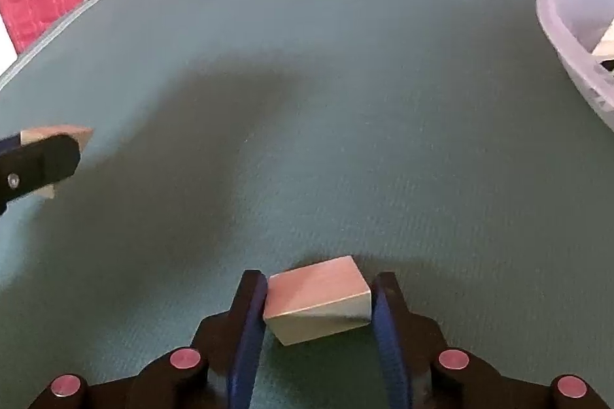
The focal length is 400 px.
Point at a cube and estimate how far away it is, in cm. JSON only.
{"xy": [320, 299], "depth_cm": 10.9}
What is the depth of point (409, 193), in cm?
15.7
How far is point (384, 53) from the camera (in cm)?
22.8
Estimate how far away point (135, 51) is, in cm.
29.4
